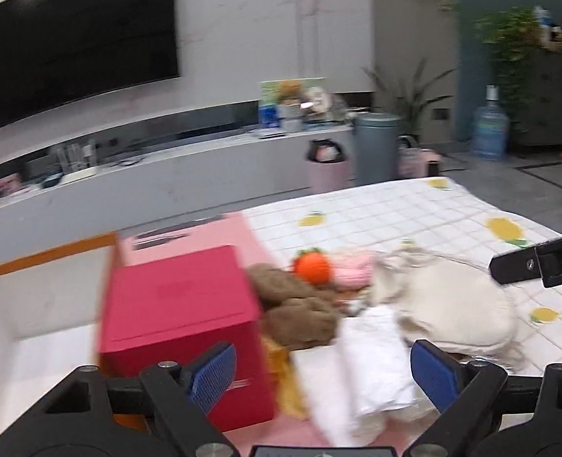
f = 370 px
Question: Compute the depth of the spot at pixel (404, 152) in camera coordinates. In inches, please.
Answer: 77.2 in

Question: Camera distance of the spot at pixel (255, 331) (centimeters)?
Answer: 24.3 cm

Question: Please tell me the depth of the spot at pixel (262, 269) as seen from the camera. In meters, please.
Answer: 0.398 m

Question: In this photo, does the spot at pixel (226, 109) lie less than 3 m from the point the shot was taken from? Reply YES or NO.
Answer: YES

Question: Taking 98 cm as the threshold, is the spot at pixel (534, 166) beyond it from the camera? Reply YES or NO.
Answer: YES

